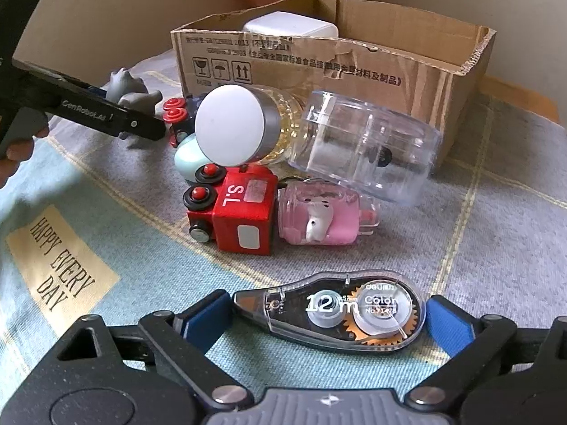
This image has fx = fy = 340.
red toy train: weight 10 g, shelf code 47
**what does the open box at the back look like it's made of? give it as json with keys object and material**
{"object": "open box", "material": "cardboard"}

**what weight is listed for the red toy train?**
the red toy train's weight is listed as 10 g.

**Range to the correction tape located at (336, 311), in m?**
0.132 meters

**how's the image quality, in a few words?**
fairly clear, a bit grainy

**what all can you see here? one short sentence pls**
a correction tape held in a gripper, a red toy train, a clear plastic container, a jar with a white lid, a small grey figurine, a cardboard box and another gripper, all around a blue-grey cloth.

**width check, the correction tape located at (336, 311) vs 0.077 meters: is it wider
Answer yes or no.**
no

